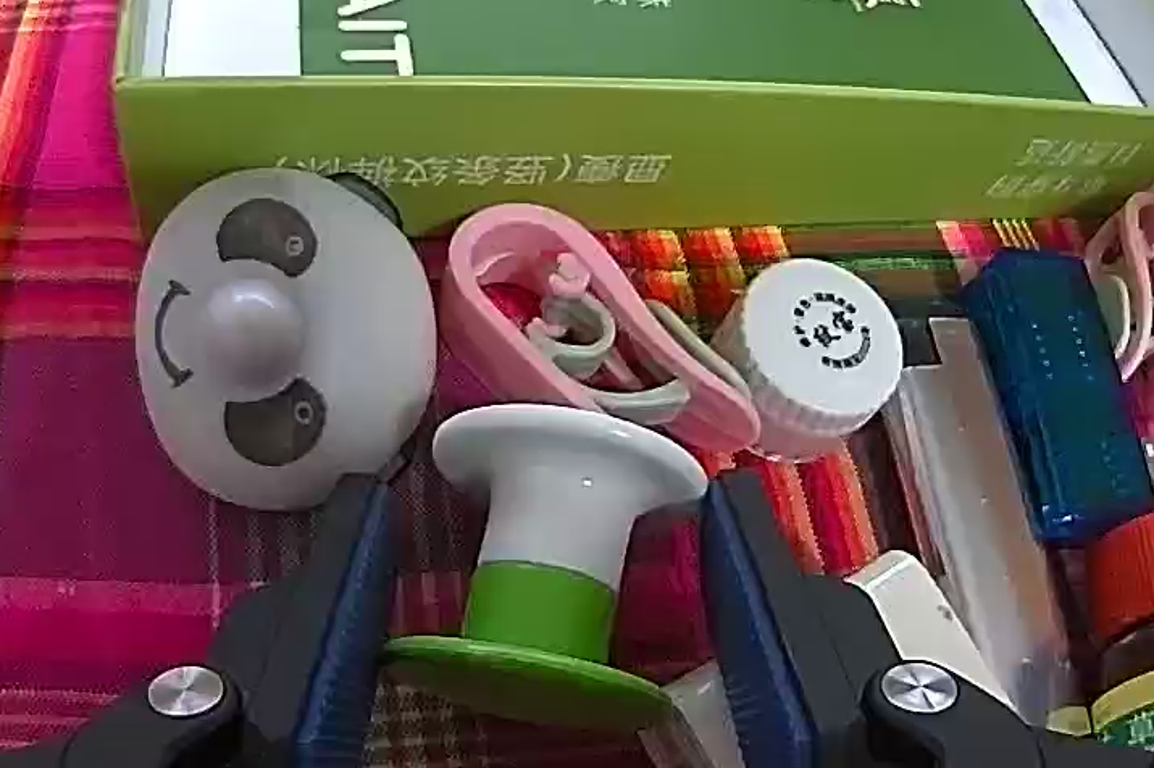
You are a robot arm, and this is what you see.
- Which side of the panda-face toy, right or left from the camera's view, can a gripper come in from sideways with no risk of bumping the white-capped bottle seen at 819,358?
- left
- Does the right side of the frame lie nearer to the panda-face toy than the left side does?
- no
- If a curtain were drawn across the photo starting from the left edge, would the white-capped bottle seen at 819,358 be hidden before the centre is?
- no
